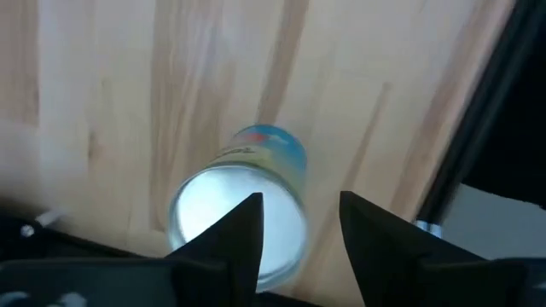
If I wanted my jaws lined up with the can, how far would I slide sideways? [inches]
0.7 to the left
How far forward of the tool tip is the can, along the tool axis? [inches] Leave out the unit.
1.0
